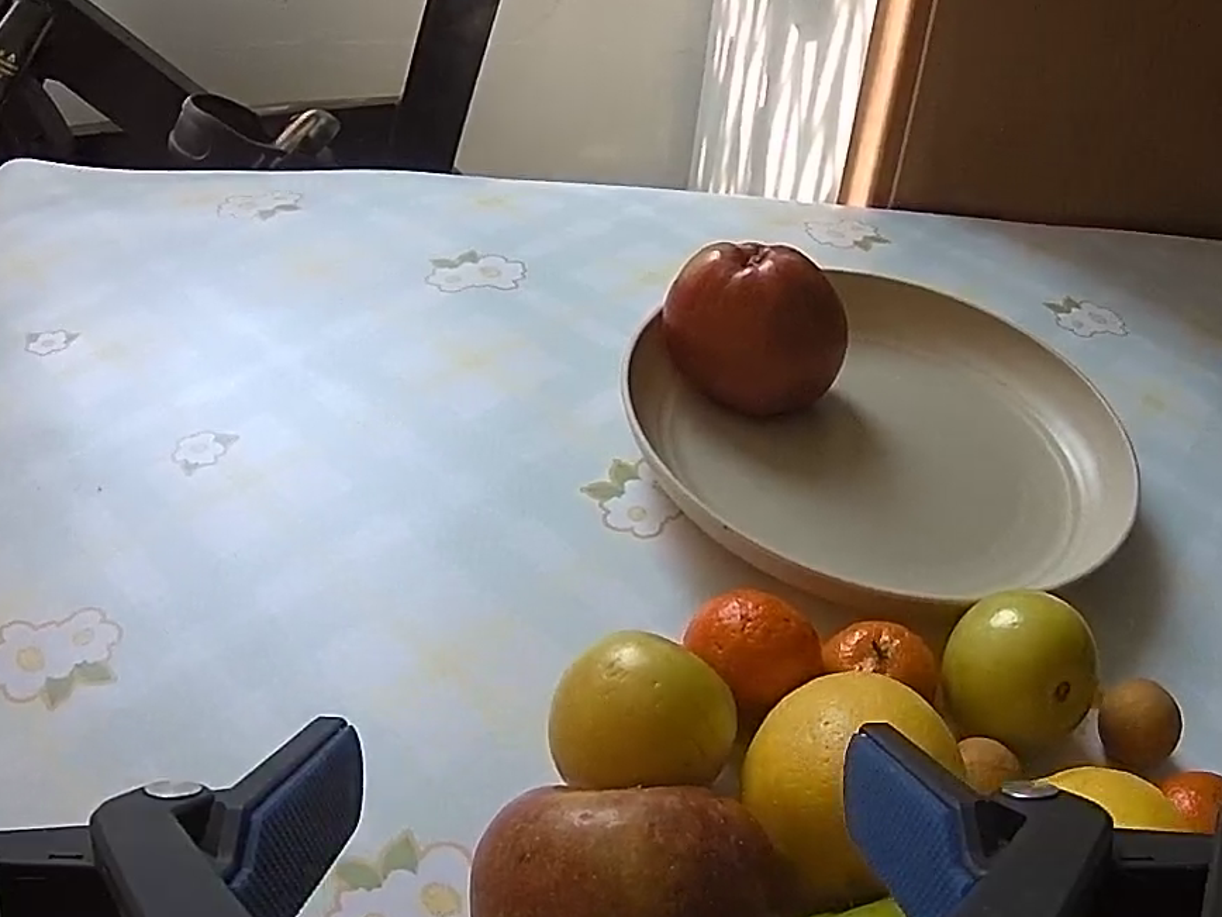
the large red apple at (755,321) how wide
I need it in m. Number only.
0.068
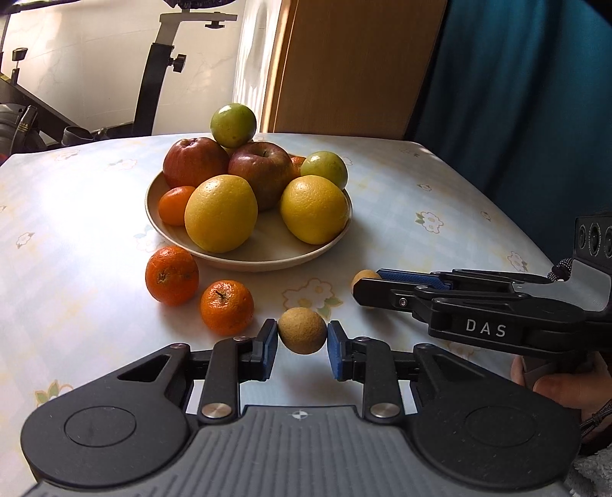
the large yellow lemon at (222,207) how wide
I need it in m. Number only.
0.054
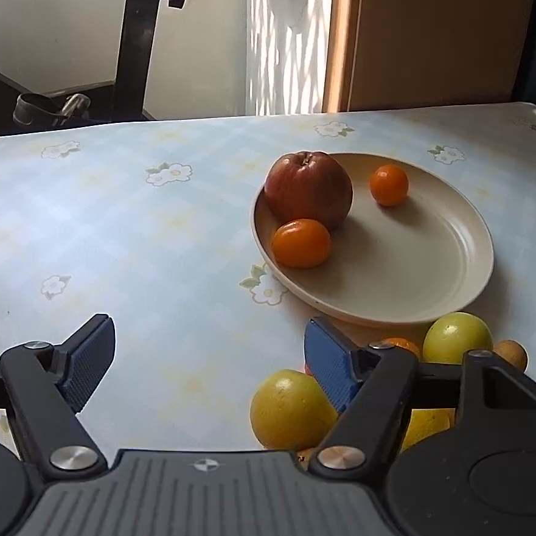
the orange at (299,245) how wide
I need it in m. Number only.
0.043
